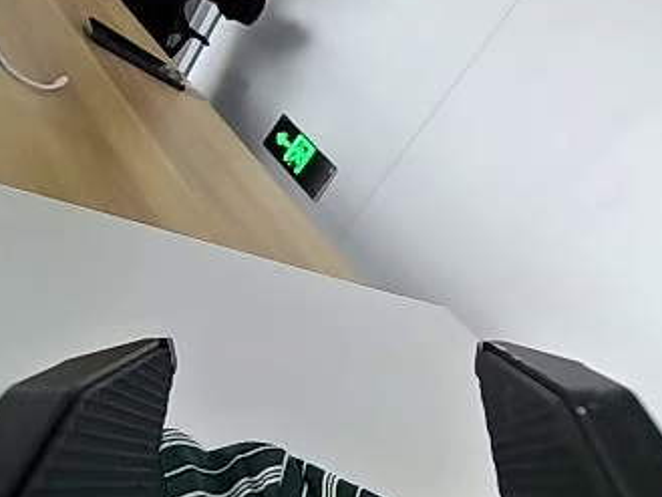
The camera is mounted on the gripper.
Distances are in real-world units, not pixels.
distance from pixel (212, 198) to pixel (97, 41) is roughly 0.36m
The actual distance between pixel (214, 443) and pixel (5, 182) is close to 0.26m.
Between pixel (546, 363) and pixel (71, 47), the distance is 0.87m.
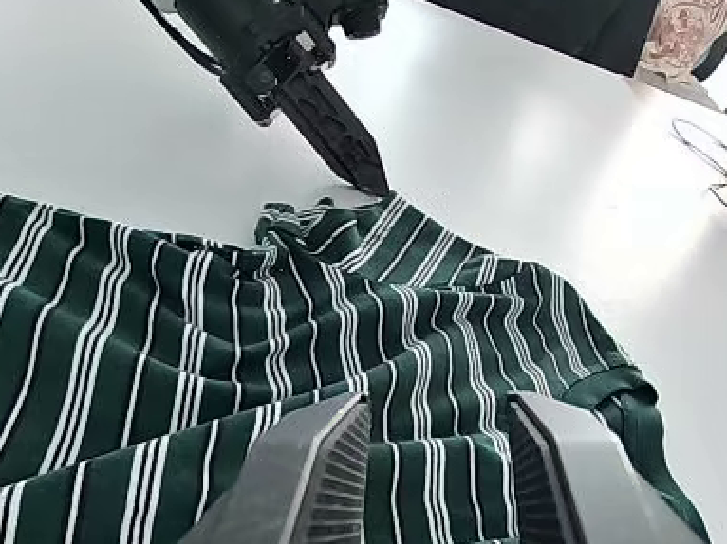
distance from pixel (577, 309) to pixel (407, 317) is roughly 0.12m
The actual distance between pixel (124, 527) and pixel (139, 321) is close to 0.10m.
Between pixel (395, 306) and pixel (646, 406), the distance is 0.14m.
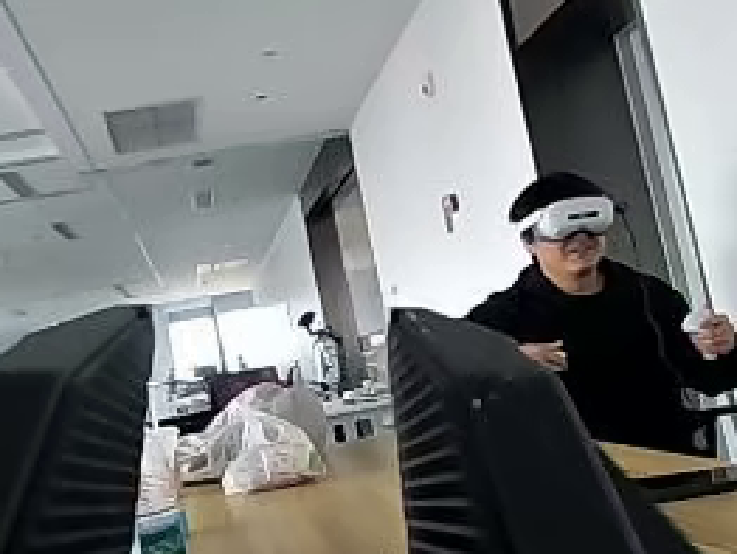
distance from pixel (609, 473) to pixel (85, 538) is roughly 0.04m
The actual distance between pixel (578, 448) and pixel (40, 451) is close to 0.04m.
